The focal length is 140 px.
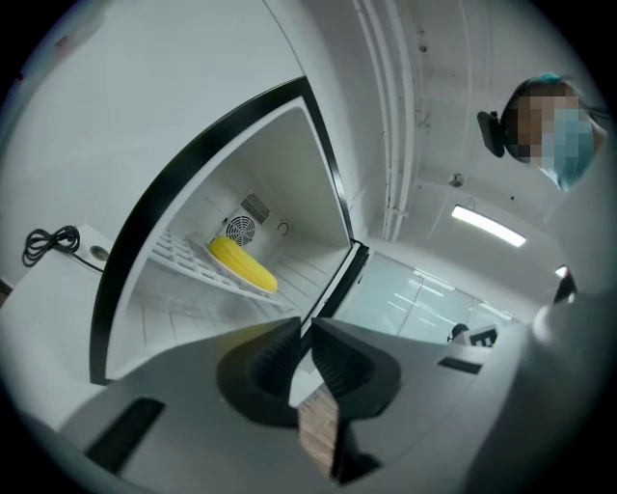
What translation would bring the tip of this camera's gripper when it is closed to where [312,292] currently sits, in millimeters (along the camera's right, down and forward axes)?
(6, 75, 285)

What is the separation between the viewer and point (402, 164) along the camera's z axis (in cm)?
140.0

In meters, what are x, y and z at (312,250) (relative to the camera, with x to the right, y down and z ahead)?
(0.016, 0.010, 0.456)

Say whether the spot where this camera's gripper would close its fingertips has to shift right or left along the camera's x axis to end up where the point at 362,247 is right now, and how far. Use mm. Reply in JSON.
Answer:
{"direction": "right", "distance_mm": 154}

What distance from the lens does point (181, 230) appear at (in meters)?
0.251

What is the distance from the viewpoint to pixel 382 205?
299.2 cm

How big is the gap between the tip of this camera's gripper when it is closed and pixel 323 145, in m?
0.214

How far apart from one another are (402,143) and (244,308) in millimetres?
1950

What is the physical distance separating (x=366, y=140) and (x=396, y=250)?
2002 mm

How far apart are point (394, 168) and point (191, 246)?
198.9cm

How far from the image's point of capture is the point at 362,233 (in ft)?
8.688

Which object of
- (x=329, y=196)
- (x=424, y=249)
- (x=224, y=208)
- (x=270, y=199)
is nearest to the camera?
(x=329, y=196)

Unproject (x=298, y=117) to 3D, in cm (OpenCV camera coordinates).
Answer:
(-1.2, -16.1, 14.4)

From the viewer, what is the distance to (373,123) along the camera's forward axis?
1522 mm

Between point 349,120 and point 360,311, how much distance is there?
2776mm

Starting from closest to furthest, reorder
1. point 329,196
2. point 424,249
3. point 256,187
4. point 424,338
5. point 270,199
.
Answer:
point 329,196 < point 256,187 < point 270,199 < point 424,338 < point 424,249

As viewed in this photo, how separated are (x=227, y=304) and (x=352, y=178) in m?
1.781

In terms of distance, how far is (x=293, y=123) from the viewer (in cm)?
15.3

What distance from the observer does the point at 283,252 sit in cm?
49.4

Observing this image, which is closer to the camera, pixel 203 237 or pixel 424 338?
pixel 203 237

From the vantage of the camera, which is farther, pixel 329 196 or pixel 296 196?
pixel 296 196

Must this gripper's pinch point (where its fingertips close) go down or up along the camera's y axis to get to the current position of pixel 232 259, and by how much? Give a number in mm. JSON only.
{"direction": "up", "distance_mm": 31}

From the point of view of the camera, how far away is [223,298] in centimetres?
38.9

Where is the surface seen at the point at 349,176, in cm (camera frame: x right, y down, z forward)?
(48.6, -83.0, 156.4)

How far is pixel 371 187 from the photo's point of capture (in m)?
2.190

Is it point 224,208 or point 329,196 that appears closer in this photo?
point 329,196

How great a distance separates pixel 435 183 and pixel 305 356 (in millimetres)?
2897
